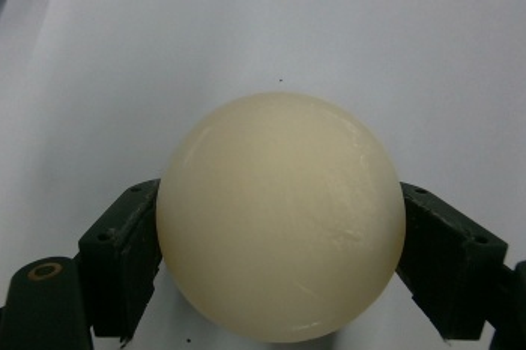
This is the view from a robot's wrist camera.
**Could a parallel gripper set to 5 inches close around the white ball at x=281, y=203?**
yes

